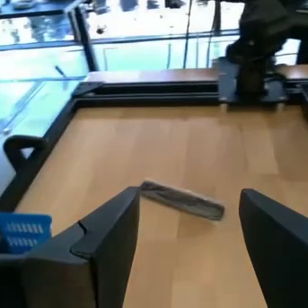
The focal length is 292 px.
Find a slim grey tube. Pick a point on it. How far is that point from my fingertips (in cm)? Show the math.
Where the fingertips would meet: pixel (189, 200), depth ≈ 11.0 cm
Slim grey tube: pixel (182, 200), depth ≈ 40.3 cm
Forward = object depth - fingertip depth = 40.3 - 11.0 = 29.3 cm
Right of the fingertips ≈ 1.8 cm
Down from the fingertips ≈ 5.2 cm
Straight-line distance = sqrt(forward^2 + right^2 + down^2) = sqrt(29.3^2 + 1.8^2 + 5.2^2) = 29.8 cm
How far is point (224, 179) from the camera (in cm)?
42.9
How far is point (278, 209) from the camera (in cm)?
8.5
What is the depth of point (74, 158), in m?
0.498
